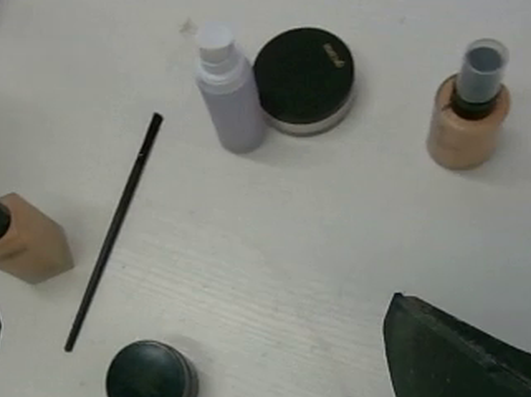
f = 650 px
Question: To slide the beige bottle at 20,240 away from the centre of the photo, which side of it should I push, left or right?
Answer: right

Question: If you were aiming the camera, would you swing it right or left to put the beige bottle at 20,240 dead centre?
Answer: left

